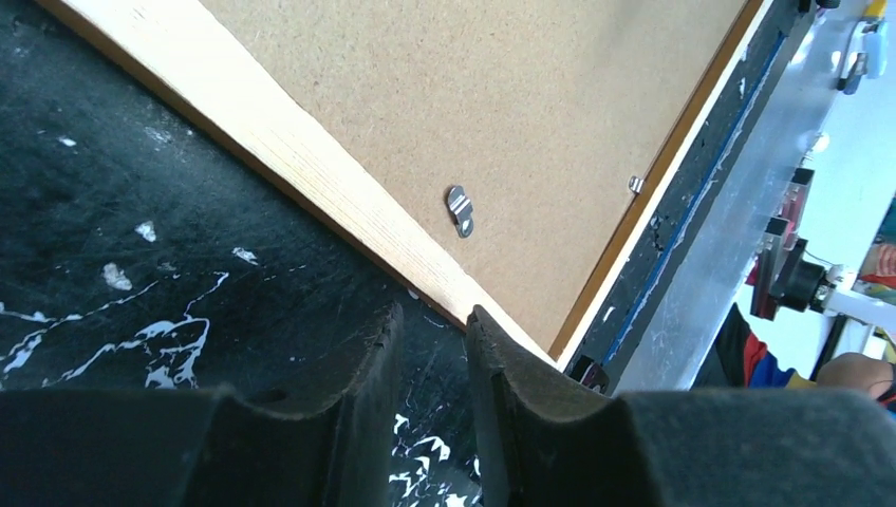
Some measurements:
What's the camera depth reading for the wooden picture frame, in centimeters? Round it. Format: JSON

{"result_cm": 9}

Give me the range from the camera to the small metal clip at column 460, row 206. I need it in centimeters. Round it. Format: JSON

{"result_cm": 16}

